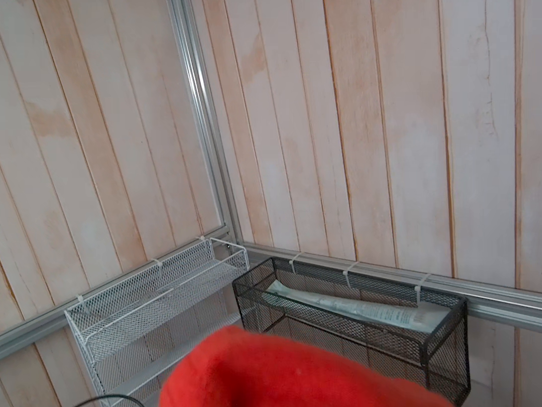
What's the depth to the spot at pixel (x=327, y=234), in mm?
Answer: ~641mm
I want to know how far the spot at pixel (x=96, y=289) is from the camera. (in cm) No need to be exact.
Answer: ~57cm
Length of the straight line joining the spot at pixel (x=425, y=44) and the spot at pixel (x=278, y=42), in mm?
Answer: ~233mm
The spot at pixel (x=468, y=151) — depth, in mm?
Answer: ~465mm
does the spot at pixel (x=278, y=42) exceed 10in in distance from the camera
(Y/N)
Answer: Y
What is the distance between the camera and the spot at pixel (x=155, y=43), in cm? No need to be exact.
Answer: ~68cm
